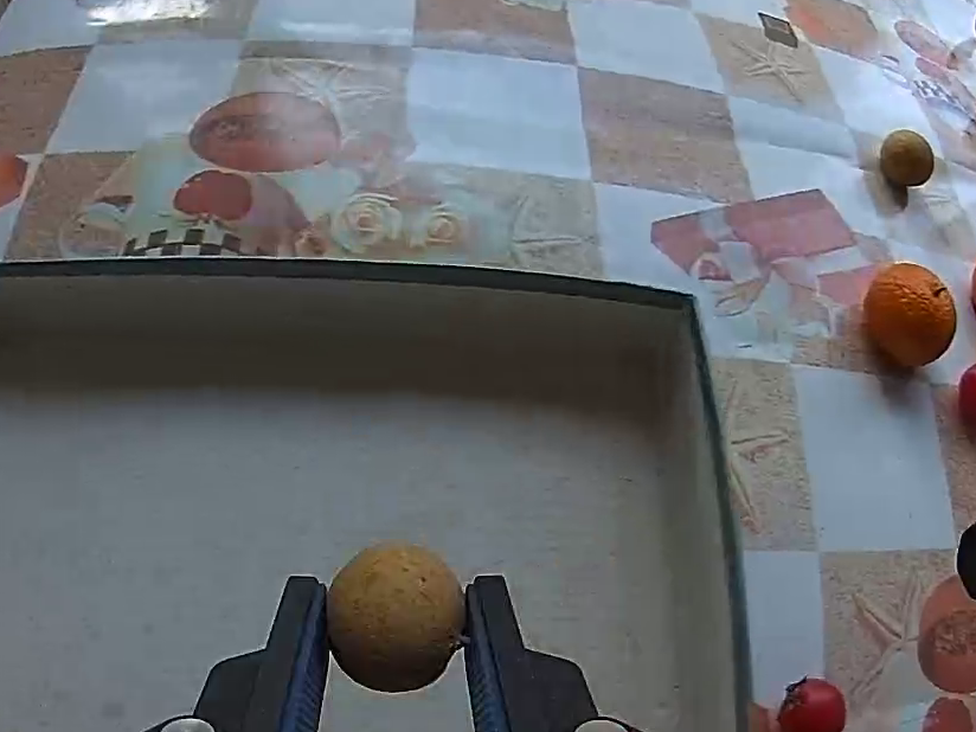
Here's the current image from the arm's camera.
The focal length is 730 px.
Q1. If this photo were printed on clear film and viewed from the back, would the brown fruit at (x=392, y=603) be on the right or left of the red tomato at (x=814, y=705)?
A1. right

Q2. With left and right reversed by mistake, which of the brown fruit at (x=392, y=603) or the red tomato at (x=814, y=705) would be picked as 'the one on the right'?
A2. the brown fruit

Q3. If a photographer sorted just the red tomato at (x=814, y=705) and the brown fruit at (x=392, y=603) into near and far layers, would the red tomato at (x=814, y=705) go in the background or the foreground?
A3. the background

